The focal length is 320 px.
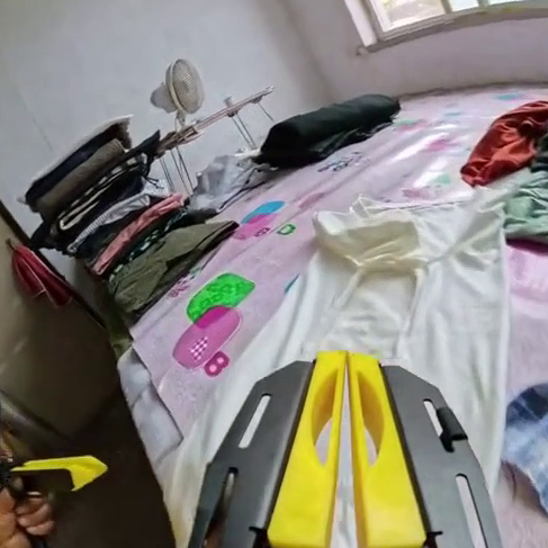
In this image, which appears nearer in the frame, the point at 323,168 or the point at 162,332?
the point at 162,332

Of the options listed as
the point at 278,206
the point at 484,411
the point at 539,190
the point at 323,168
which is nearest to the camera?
the point at 484,411

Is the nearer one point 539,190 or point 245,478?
point 245,478

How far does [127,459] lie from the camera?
5.041ft

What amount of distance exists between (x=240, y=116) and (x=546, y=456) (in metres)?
2.22

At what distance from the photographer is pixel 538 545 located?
102mm

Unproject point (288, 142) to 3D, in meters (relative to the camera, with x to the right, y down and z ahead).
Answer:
(0.043, -0.544, 1.282)

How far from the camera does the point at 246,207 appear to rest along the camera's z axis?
1.12 metres

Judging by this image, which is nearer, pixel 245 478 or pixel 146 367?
pixel 245 478

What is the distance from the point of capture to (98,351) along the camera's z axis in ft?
6.91

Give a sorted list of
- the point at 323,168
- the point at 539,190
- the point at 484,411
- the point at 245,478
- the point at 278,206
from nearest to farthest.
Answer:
the point at 245,478 → the point at 484,411 → the point at 539,190 → the point at 278,206 → the point at 323,168

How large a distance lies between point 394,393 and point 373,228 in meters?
0.42

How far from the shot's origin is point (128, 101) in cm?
184.9

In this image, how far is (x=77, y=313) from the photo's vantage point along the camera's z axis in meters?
1.99

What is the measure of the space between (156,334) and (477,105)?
152.8 centimetres

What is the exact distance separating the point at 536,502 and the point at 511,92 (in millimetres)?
1866

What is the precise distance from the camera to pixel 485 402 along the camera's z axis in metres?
0.21

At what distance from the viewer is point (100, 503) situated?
135.8cm

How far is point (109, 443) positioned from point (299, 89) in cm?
295.7

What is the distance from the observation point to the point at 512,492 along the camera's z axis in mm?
141

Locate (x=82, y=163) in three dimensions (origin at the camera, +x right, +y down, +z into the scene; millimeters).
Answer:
(-634, -385, 954)

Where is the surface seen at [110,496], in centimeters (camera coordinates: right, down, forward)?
(-98.2, 113.6, 136.3)

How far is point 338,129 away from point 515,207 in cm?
98.6
